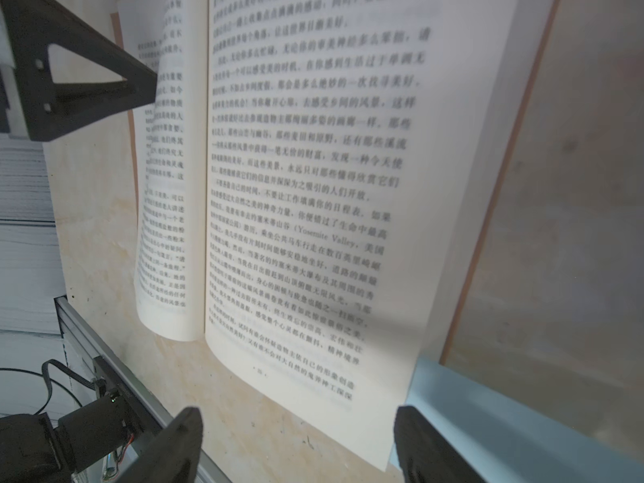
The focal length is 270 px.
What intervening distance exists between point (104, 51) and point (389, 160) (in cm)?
16.8

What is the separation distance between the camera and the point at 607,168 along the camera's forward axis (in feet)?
0.268

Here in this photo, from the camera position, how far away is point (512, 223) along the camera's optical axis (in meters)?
0.093

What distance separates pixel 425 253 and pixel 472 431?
0.061m

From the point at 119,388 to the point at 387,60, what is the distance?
1.373ft

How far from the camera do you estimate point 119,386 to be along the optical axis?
31.4 cm

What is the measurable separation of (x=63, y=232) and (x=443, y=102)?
52.6cm

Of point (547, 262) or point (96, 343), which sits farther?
point (96, 343)

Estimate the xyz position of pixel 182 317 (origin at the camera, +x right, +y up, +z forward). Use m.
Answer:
(-0.096, -0.049, 0.175)

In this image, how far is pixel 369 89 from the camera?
98 millimetres

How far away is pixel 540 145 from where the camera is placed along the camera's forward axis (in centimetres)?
8.8

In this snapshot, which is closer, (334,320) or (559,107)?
(559,107)

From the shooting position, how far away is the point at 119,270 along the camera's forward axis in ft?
0.935

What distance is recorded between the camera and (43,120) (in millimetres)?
138

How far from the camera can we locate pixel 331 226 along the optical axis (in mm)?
113

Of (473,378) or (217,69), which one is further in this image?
(217,69)

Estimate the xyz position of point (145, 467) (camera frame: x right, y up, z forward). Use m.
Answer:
(-0.042, -0.050, 0.059)
